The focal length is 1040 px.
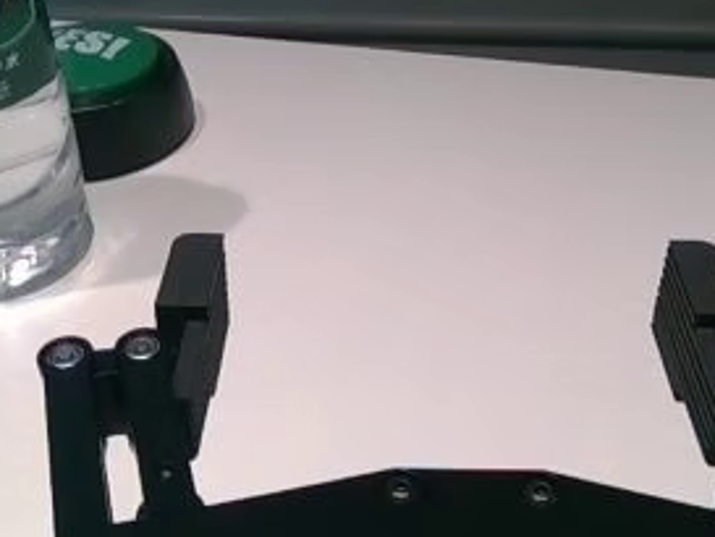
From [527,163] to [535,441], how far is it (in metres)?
0.14

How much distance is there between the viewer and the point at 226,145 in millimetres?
408

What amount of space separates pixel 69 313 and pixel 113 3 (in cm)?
70.3

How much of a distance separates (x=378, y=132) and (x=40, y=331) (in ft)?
0.52

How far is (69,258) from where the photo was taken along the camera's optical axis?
0.34 metres

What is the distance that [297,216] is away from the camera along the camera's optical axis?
1.203ft

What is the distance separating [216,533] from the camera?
112mm

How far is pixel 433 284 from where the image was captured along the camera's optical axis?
0.34 metres

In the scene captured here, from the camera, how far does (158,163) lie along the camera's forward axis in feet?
1.30

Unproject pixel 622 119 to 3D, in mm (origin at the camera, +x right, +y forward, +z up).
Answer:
(109, 420, 62)

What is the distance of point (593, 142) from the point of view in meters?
0.41

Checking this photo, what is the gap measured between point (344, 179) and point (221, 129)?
64 millimetres

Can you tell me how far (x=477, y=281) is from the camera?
33.7 cm

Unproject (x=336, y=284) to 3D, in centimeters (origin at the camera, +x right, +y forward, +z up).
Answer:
(-0.7, 33.6, -0.4)

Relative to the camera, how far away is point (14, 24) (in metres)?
0.28

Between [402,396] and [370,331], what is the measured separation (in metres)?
0.03

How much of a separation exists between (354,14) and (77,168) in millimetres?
495

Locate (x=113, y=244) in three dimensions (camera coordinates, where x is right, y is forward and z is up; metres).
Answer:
(-0.083, 0.355, 0.009)
